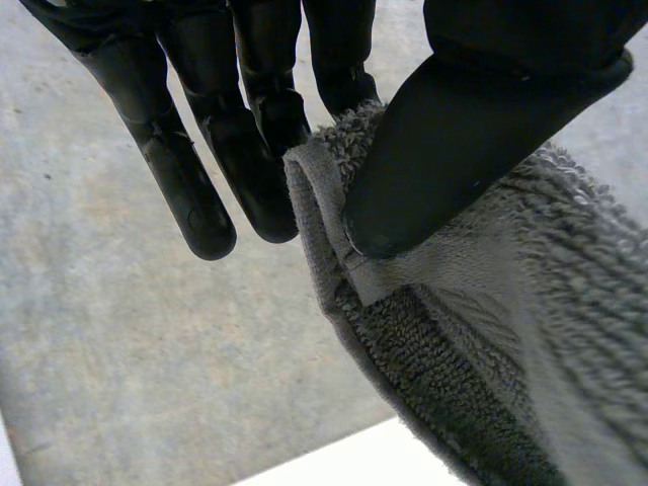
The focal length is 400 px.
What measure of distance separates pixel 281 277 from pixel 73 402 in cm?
31.1

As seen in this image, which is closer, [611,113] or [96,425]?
[96,425]

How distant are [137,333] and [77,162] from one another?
0.241 m

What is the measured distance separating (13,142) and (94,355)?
29.6 cm

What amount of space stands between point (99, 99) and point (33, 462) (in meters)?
0.475

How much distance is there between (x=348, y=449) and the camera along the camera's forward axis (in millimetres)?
536

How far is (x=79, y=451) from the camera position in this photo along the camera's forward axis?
50.5cm

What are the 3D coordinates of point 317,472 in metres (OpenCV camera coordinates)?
(-0.010, 0.288, 0.503)

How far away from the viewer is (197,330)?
1.777ft

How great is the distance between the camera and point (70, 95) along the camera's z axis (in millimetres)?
526

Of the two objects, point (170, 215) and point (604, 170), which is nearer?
point (170, 215)

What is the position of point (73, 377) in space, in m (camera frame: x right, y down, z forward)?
(-0.325, 0.169, 0.508)

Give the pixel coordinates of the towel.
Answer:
(334,203)

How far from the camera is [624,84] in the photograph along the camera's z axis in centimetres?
70.8

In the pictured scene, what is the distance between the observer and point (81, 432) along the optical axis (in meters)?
0.506

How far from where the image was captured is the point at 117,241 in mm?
528

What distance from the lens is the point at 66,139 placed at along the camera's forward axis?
52.2cm
